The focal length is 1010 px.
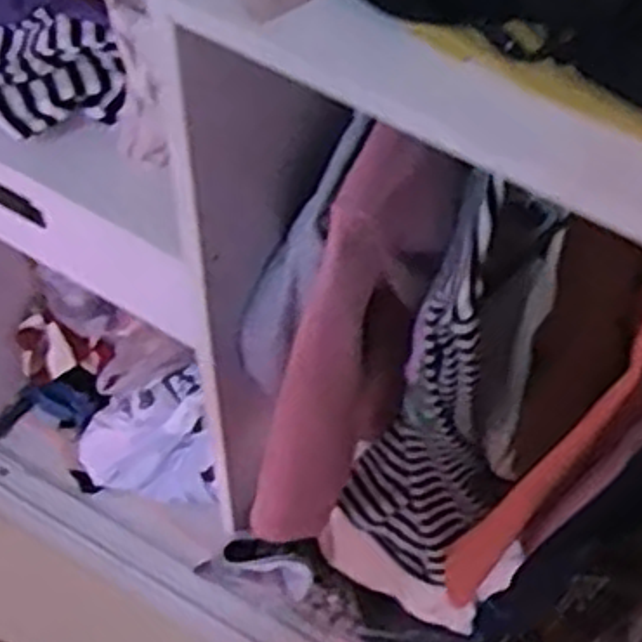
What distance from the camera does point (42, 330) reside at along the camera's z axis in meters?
1.433

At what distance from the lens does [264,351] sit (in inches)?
37.74

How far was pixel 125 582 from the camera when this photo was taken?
1.478 m

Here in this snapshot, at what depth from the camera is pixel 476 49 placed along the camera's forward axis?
0.496 m

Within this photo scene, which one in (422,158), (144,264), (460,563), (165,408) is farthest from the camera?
(165,408)

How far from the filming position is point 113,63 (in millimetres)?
777

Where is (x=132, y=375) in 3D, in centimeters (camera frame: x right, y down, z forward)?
(-24.8, 7.2, 133.8)

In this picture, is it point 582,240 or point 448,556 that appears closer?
point 582,240

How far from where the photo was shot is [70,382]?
1541 millimetres

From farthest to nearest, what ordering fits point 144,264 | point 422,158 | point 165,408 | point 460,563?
1. point 165,408
2. point 460,563
3. point 144,264
4. point 422,158

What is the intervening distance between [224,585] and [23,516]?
35.4 cm

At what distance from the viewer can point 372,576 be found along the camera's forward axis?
1305 millimetres

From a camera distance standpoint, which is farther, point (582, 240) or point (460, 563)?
point (460, 563)

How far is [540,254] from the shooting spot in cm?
76.7

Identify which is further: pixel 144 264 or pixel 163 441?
pixel 163 441

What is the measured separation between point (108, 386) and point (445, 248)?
670mm

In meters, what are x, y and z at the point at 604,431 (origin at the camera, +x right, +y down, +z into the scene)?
(0.221, 0.086, 0.784)

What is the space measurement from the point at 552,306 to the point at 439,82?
33.1cm

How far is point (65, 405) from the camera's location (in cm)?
154.2

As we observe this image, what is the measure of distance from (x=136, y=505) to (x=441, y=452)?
0.635 m

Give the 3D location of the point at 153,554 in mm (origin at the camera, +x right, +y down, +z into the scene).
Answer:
(-240, 334, 1455)

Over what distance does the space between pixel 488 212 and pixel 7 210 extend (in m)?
0.433

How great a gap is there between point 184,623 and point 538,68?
1.143m
